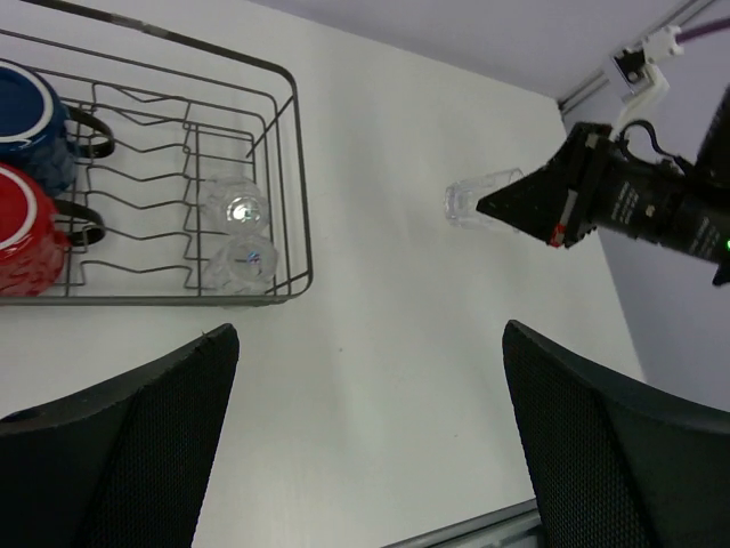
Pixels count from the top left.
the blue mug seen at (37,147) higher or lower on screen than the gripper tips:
higher
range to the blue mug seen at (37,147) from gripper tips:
33 centimeters
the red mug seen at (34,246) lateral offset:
left: 24 centimeters
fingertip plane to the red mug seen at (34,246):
13 centimeters
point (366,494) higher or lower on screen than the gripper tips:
lower
